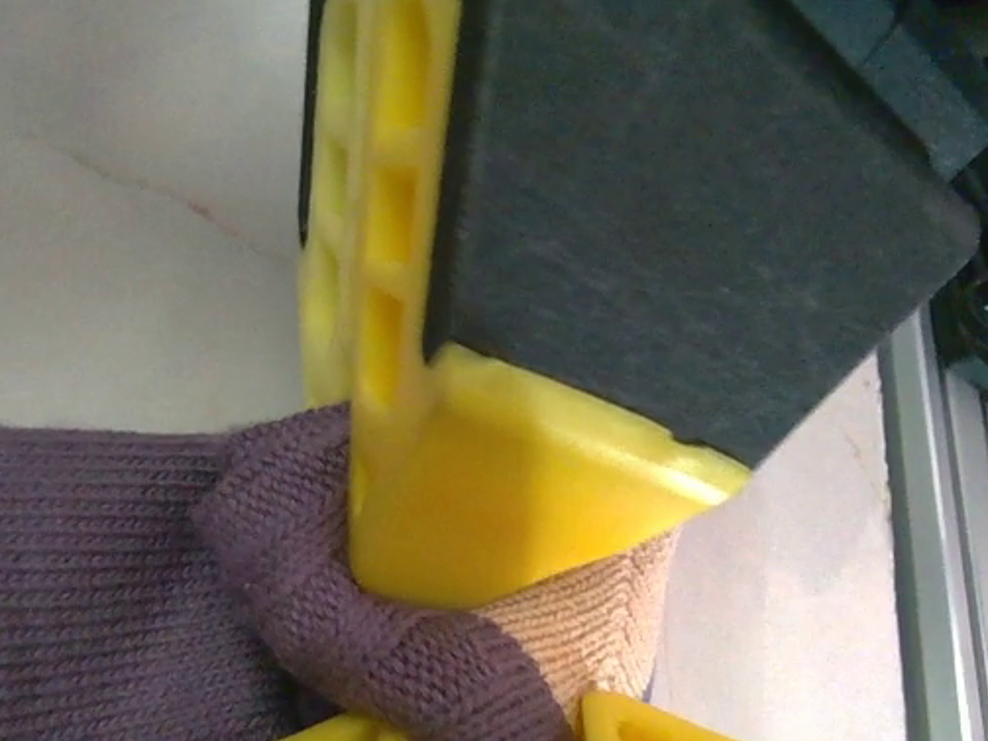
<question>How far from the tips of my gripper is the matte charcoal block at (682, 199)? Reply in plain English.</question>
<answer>The gap between the jaw tips and the matte charcoal block at (682, 199) is about 0.066 metres.</answer>
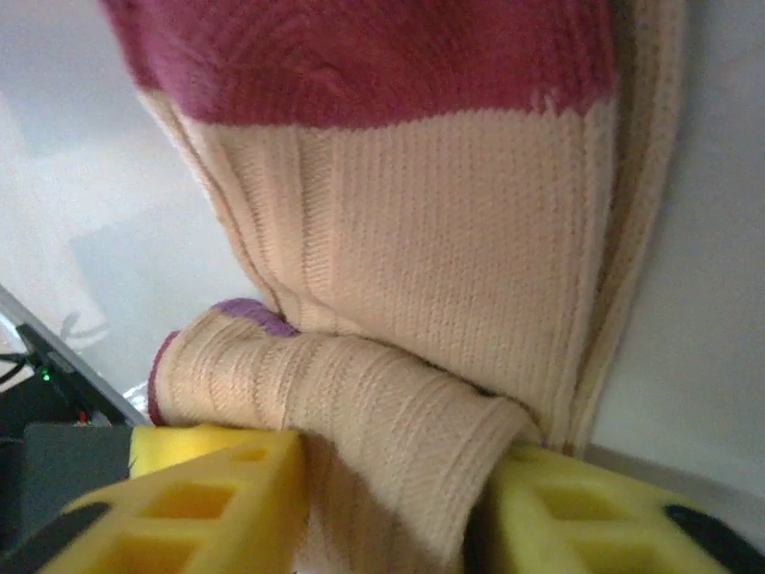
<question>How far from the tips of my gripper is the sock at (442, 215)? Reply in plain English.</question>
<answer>The gap between the jaw tips and the sock at (442, 215) is about 0.049 metres.</answer>
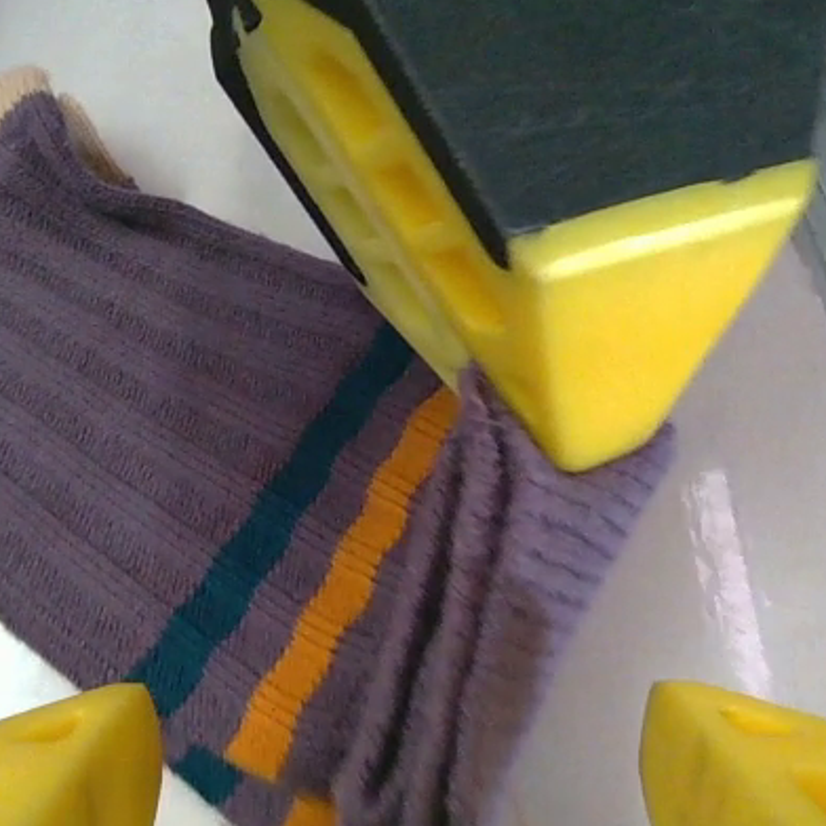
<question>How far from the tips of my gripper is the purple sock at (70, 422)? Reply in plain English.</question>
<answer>The gap between the jaw tips and the purple sock at (70, 422) is about 0.094 metres.</answer>
